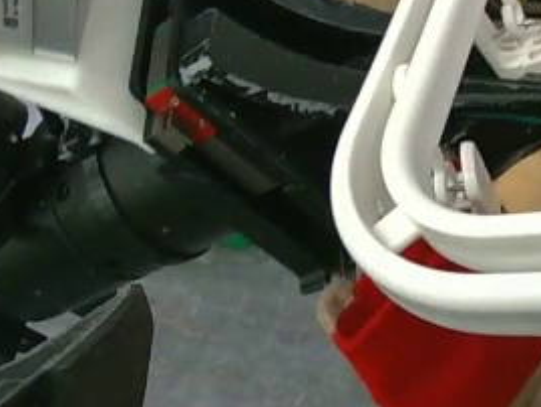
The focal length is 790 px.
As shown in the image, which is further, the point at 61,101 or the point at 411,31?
the point at 61,101

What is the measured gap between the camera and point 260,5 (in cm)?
22.7

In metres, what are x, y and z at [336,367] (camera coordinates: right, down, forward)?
(0.053, 0.129, 0.617)

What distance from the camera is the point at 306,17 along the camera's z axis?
0.230m

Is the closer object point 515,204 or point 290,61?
point 290,61

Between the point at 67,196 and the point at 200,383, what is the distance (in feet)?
1.389

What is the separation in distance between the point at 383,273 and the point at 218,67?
0.088 m

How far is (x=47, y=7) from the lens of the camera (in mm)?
185

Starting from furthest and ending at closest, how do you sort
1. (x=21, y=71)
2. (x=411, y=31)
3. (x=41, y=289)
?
(x=41, y=289) > (x=21, y=71) > (x=411, y=31)

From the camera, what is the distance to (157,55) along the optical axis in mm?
212

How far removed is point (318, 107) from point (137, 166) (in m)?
0.066

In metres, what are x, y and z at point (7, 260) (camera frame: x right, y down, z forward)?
(-0.087, 0.019, 0.274)

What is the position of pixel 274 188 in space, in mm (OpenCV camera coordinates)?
(2, -4, 230)

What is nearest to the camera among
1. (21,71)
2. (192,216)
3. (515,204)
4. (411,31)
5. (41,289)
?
(411,31)

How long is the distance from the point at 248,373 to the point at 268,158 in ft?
1.481

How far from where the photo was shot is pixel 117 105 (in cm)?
20.4

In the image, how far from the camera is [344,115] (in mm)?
212

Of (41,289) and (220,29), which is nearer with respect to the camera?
(220,29)

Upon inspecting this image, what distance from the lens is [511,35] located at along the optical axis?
0.747 feet

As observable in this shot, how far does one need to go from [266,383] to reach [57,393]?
0.540 meters

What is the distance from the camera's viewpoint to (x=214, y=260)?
28.46 inches

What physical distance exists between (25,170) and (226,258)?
461 mm

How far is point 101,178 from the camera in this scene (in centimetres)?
25.2
